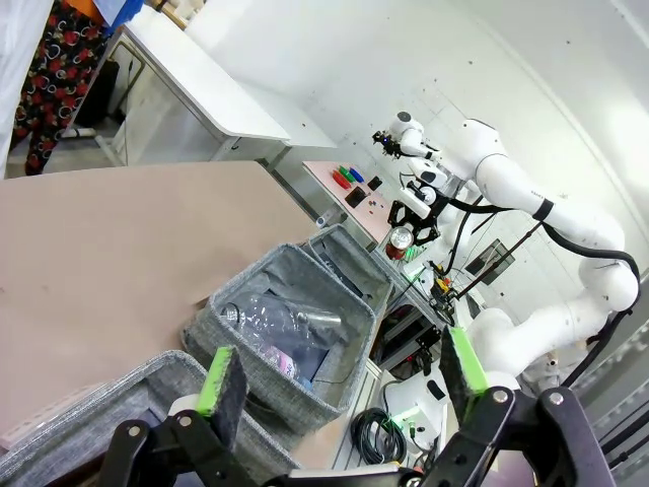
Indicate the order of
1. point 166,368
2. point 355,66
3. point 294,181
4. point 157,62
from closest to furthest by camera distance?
point 166,368, point 157,62, point 355,66, point 294,181

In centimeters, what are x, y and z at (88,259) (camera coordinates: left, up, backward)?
(31.1, -1.2, -41.4)

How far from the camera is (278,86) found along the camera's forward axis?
8.601 feet

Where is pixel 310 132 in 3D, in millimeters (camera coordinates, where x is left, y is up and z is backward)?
(107, 841, -2549)

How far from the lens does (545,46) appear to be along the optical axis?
2444 millimetres

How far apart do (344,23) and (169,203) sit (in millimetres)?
2526

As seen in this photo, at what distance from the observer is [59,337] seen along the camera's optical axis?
31.4 centimetres

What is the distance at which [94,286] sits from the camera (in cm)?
39.6

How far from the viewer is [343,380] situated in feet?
1.744

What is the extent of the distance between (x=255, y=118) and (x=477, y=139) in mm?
1042

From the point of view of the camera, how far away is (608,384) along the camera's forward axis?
2333 mm

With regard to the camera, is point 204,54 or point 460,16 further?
point 460,16

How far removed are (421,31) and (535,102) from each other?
3.984 feet

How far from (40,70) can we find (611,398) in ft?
13.425

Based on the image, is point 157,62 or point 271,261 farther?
point 157,62

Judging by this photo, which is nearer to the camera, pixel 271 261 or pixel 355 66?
pixel 271 261

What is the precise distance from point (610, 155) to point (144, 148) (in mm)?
3697

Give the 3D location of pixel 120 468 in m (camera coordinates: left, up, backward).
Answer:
(0.054, -0.057, -0.073)

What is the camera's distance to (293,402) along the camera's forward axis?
1.349 feet

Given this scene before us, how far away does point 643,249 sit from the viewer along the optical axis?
8.834 feet

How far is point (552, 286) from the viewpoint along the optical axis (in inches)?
119.99

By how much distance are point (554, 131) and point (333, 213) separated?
2.310 m

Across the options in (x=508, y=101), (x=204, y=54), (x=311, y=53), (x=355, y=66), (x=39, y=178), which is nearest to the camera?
(x=39, y=178)
